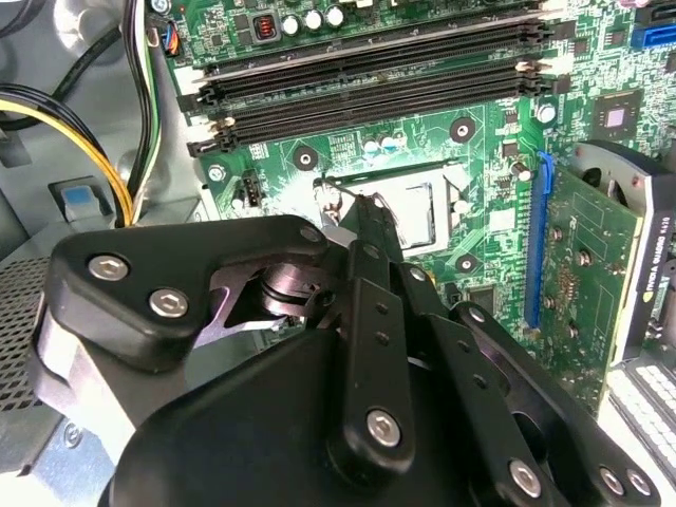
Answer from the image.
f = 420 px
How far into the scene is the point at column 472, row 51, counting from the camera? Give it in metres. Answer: Approximately 0.174 metres.
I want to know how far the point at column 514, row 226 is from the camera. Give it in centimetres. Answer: Approximately 22.3 centimetres.
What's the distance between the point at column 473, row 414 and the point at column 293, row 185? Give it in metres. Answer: About 0.154 metres, straight-line.
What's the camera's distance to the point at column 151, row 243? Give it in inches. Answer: 3.2 inches or so.
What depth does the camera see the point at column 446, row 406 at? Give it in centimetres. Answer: Roughly 8.2 centimetres from the viewpoint.
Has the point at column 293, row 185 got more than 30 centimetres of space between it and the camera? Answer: No.
